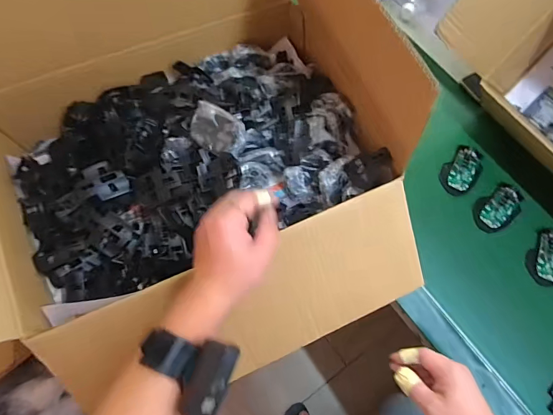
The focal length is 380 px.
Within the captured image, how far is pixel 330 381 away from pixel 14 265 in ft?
3.433

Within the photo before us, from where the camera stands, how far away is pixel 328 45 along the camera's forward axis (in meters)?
0.580

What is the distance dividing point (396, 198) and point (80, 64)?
0.520 metres

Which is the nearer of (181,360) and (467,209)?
(181,360)

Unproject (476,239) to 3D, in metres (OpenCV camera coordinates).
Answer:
(0.394, 0.064, 0.705)

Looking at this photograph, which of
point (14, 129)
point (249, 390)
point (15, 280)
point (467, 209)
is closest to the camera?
point (15, 280)

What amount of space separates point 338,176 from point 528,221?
1.419 feet

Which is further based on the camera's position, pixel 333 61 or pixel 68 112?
pixel 68 112

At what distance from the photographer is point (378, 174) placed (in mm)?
588

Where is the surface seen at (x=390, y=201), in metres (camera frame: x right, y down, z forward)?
(0.161, -0.008, 0.516)

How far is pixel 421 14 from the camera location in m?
0.948

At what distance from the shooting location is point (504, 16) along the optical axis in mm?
615

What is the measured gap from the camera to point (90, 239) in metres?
0.567

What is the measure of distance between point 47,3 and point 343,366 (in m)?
1.186

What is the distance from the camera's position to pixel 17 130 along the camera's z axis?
62.0 cm

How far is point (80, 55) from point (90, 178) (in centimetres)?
20.6

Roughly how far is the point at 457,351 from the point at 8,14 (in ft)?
2.721

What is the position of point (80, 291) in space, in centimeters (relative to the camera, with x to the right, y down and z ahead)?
(-26.2, 11.6, 54.9)

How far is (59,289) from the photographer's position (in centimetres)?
56.9

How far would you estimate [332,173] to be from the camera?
1.817ft

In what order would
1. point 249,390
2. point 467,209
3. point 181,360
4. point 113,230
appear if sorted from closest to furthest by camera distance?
1. point 181,360
2. point 113,230
3. point 467,209
4. point 249,390

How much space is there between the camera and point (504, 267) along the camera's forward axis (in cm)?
68.0

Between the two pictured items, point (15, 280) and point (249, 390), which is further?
point (249, 390)
